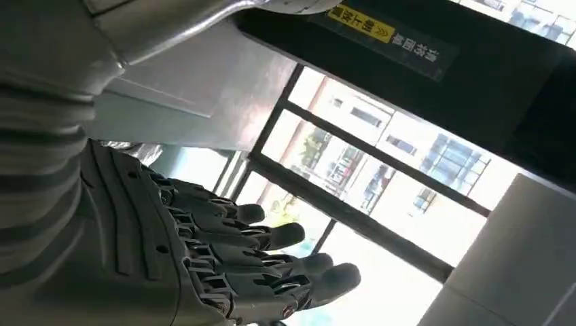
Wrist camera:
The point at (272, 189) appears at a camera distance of 2.7m.
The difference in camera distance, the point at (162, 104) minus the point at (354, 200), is -2.2m.
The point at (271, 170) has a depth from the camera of 2.7m.
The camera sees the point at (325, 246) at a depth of 2.6m.
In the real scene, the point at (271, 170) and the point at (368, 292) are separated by 1.3m, point to point.
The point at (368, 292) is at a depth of 2.5m.
